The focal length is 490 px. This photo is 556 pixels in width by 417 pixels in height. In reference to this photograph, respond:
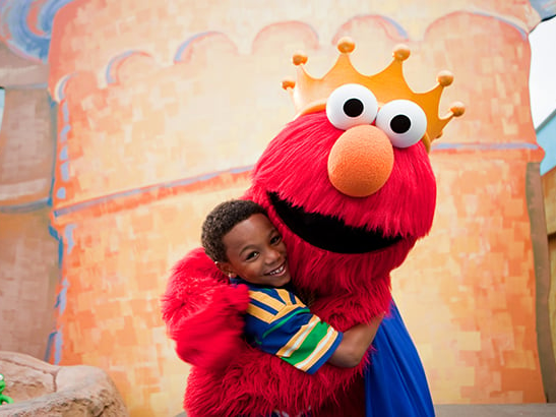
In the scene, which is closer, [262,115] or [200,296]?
[200,296]

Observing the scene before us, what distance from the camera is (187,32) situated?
2489mm

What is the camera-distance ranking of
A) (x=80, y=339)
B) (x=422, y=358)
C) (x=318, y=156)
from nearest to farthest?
1. (x=318, y=156)
2. (x=422, y=358)
3. (x=80, y=339)

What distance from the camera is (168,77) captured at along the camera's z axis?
249cm

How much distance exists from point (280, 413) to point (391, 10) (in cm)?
204

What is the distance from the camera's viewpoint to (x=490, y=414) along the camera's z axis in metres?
1.82

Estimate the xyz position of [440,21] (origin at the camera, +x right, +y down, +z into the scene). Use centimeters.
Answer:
(75, -86, 227)

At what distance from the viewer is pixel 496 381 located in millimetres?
1997

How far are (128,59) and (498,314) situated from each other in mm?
2144

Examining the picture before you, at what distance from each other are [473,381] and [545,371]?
298 mm

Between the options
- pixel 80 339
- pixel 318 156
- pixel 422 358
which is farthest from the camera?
pixel 80 339

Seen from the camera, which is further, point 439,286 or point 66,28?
point 66,28

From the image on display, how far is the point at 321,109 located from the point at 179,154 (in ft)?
5.32

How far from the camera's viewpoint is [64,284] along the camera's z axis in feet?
8.32

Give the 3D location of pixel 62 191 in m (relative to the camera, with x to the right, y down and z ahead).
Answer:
(-1.14, -0.09, 2.63)

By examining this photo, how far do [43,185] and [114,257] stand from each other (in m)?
0.63

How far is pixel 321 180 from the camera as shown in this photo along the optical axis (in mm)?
793

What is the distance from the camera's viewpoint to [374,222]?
78 cm

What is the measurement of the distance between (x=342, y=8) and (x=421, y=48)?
0.42 m

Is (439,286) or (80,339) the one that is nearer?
(439,286)

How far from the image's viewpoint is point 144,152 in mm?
2466

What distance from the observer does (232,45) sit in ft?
7.96

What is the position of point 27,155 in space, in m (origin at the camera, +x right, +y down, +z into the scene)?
(-1.37, -0.29, 2.74)
